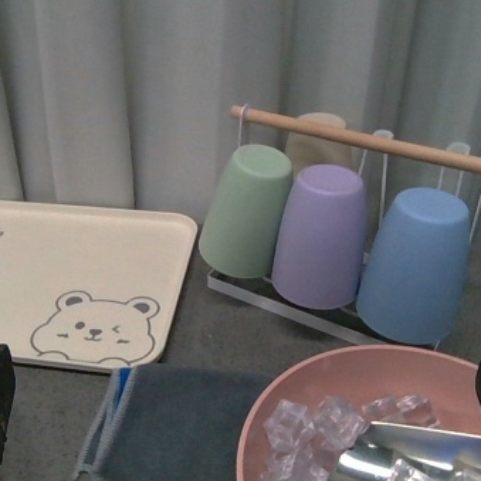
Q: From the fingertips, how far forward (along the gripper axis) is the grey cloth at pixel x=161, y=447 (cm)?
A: 20.0cm
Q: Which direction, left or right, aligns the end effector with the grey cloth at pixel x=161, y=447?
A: left
